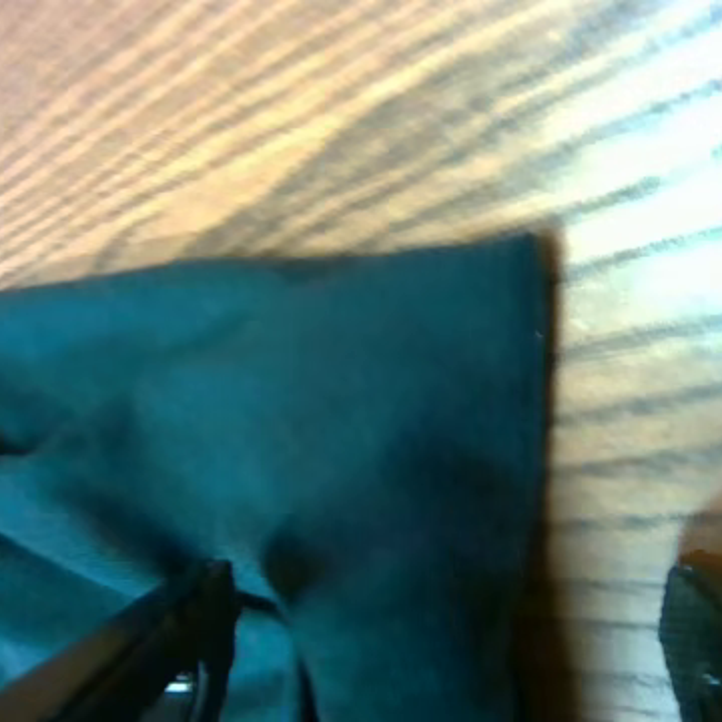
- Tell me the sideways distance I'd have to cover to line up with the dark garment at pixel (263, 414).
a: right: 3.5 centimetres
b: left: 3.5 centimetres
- b
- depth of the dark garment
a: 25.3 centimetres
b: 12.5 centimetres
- b
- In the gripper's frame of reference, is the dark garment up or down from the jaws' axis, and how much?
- up: 0.9 centimetres
